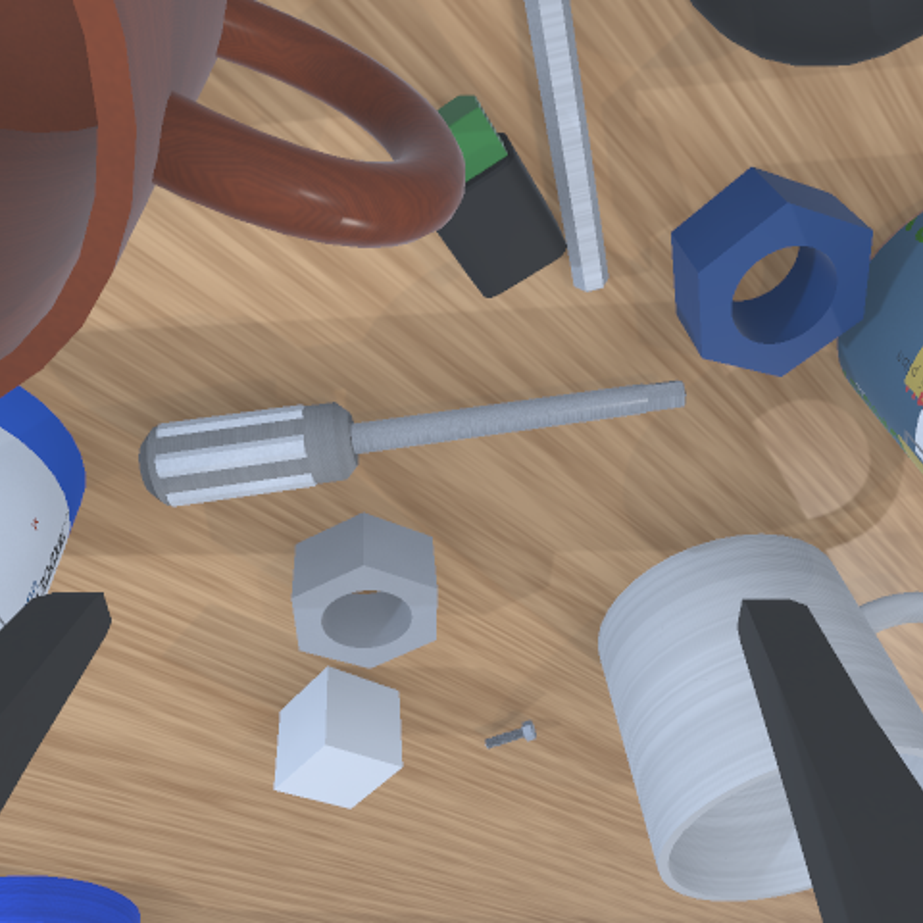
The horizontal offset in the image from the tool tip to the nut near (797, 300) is three inches right.
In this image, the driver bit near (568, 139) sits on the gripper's right.
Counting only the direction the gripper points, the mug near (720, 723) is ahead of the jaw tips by three inches.
